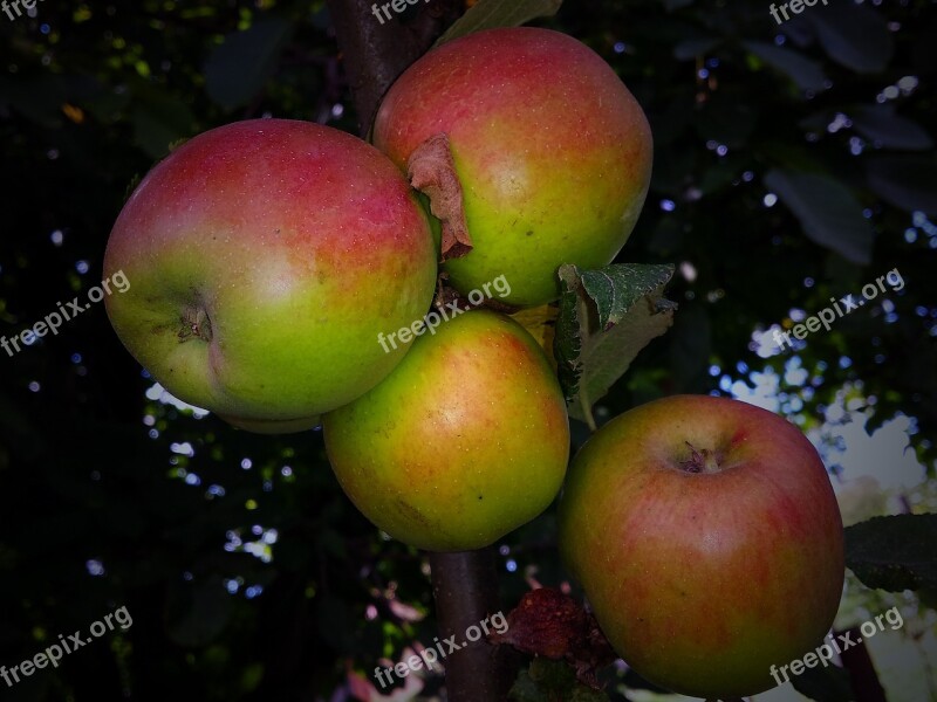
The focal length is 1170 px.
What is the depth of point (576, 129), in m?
0.280
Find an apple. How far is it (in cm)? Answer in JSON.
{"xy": [271, 272], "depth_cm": 25.2}
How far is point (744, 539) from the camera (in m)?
0.277
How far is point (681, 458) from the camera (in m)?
0.300
